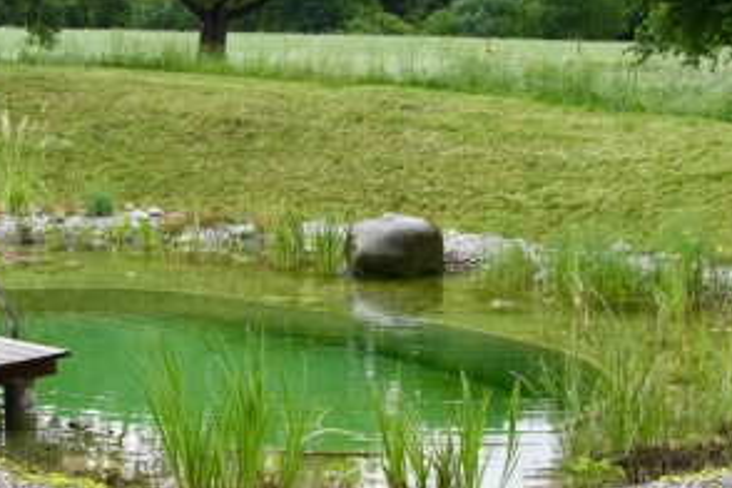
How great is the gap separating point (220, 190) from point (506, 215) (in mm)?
3549

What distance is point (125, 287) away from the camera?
36.2ft

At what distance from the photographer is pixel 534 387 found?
7937 millimetres

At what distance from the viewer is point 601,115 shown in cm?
1580

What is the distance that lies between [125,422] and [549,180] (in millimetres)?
8071

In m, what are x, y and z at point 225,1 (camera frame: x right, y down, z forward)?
(-2.58, -4.44, 23.52)

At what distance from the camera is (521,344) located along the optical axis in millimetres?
9058

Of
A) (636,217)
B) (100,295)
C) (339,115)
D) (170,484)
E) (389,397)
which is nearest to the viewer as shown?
(170,484)

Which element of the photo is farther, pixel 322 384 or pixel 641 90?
pixel 641 90

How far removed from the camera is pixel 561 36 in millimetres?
45459

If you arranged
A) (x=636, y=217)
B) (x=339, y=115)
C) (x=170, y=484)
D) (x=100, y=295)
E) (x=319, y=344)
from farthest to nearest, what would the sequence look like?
(x=339, y=115) → (x=636, y=217) → (x=100, y=295) → (x=319, y=344) → (x=170, y=484)

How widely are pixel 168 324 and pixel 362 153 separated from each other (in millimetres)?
6468

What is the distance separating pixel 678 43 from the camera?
19.4 metres

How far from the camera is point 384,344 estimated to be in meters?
9.02

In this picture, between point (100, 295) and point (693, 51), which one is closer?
point (100, 295)

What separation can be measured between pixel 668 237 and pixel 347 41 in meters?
16.2

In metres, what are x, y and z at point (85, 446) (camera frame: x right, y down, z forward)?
(-1.45, 1.05, 6.56)

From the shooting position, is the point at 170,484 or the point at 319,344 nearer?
the point at 170,484

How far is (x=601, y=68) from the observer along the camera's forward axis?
18134mm

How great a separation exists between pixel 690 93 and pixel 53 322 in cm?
990

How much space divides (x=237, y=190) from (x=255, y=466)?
9.80 m

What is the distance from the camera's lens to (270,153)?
15.9 metres

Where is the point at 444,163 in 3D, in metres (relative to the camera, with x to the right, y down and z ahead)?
(0.89, -0.93, 14.99)
